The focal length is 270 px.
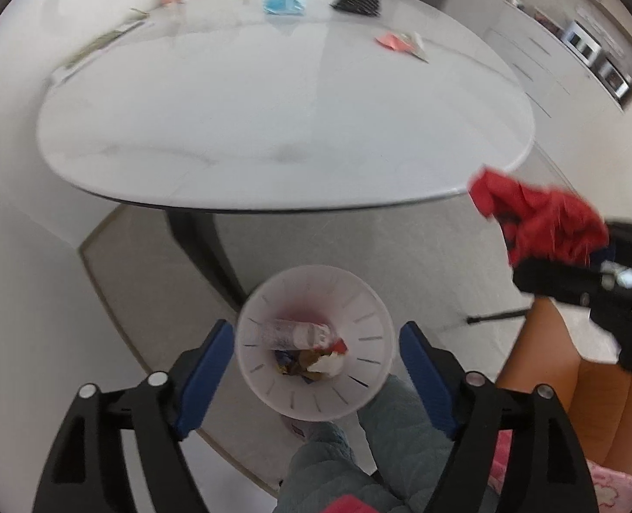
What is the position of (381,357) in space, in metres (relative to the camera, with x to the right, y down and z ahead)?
(0.109, 0.168, 0.411)

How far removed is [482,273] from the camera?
106.0 cm

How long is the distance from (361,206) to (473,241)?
1125 millimetres

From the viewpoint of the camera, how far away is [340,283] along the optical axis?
0.49m

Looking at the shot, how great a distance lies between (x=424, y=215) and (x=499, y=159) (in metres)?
0.86

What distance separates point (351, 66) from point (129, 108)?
0.32m

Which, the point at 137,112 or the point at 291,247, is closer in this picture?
the point at 137,112

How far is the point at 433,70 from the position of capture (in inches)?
13.95

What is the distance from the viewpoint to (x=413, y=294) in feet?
3.27

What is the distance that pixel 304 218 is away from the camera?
3.404 ft

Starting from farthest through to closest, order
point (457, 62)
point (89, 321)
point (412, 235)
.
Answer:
point (412, 235) > point (89, 321) > point (457, 62)

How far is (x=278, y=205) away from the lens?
21.7cm

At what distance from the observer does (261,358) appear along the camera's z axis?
478 mm

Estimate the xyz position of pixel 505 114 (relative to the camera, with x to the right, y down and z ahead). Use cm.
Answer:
(35.3, -26.6, 34.9)

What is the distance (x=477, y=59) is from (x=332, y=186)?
63.3 centimetres

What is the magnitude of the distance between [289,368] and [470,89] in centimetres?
66.8

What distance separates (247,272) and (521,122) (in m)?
0.94

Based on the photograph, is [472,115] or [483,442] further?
[472,115]

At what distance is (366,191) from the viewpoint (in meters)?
0.23

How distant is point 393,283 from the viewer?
3.282 feet

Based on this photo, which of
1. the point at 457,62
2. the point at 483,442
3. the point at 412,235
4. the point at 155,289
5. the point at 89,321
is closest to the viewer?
the point at 483,442

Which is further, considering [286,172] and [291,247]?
[291,247]

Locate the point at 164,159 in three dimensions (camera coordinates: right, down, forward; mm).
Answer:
(-148, -96, 219)
